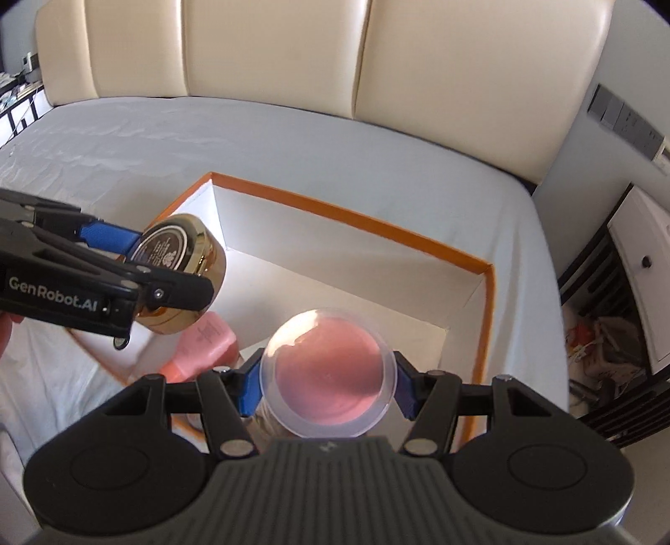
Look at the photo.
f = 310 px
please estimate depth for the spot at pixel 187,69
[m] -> Around 0.621 meters.
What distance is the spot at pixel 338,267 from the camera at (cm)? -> The depth is 32.5 centimeters.
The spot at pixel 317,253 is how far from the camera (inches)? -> That's 12.6 inches.
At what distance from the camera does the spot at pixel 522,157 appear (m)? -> The camera is 0.544 meters from the spot at pixel 522,157.
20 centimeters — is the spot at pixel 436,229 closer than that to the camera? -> no
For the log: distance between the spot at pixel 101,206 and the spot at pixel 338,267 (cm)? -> About 41.7 centimeters, straight-line.
